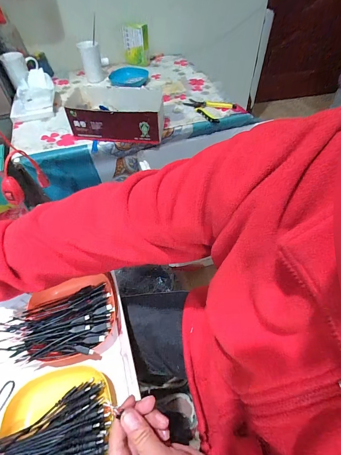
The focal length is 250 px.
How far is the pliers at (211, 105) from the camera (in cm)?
82.6
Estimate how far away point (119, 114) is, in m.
0.690
